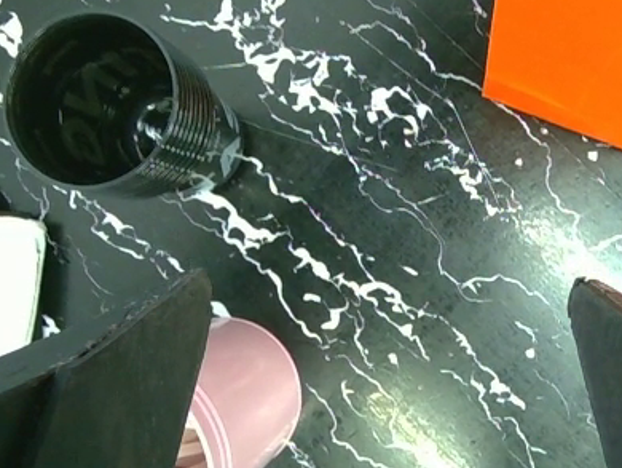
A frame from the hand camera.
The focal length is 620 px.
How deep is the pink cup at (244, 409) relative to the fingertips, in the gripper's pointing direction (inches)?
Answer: around 1.9 in
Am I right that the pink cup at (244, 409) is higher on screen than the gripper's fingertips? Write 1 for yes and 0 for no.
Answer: 0
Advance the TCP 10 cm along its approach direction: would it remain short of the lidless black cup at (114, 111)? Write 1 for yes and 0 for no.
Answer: 1
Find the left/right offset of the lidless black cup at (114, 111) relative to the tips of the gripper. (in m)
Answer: left by 0.171 m
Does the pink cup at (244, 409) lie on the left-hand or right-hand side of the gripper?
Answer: left
